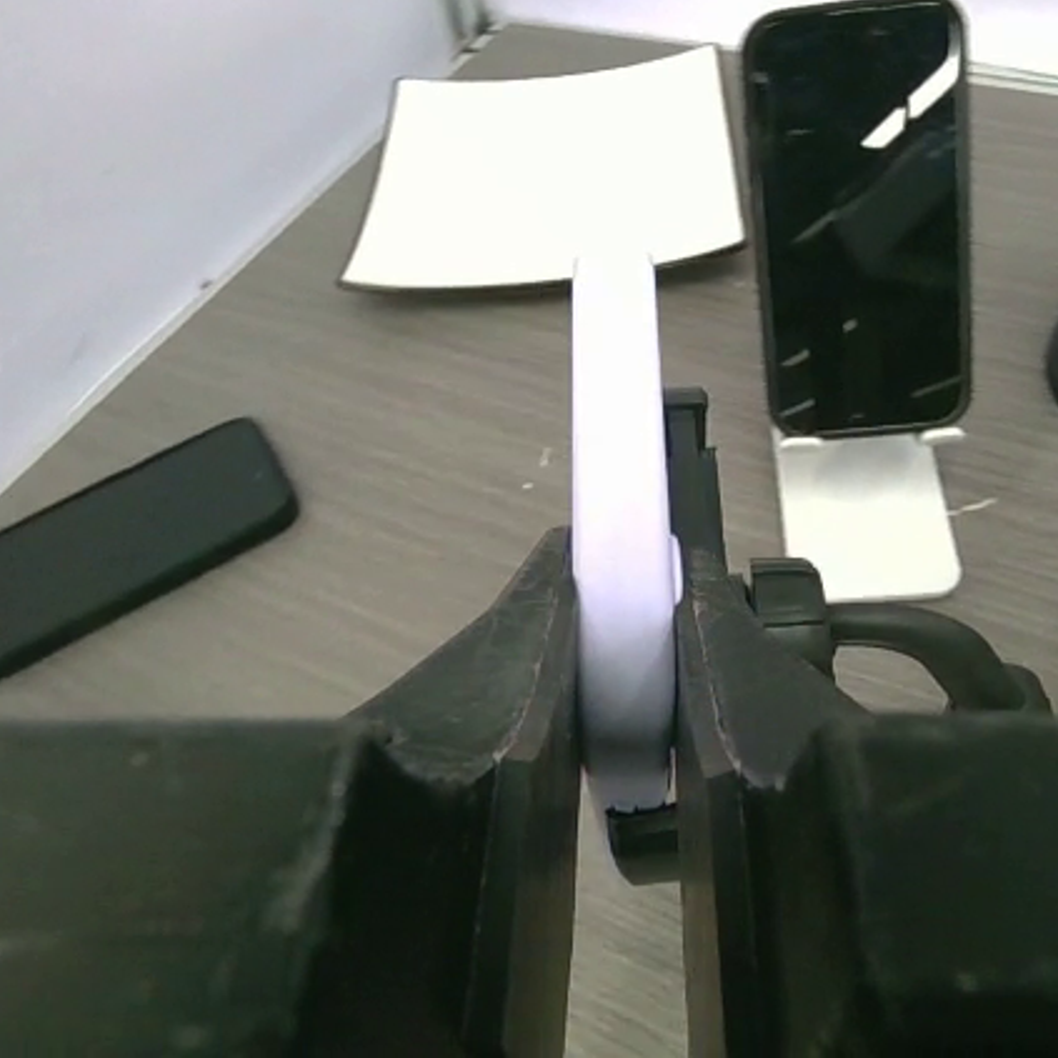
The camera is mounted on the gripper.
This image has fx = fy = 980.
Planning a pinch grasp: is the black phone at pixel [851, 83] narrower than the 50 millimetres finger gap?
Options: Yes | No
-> No
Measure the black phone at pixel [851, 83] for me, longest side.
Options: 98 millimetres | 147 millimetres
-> 147 millimetres
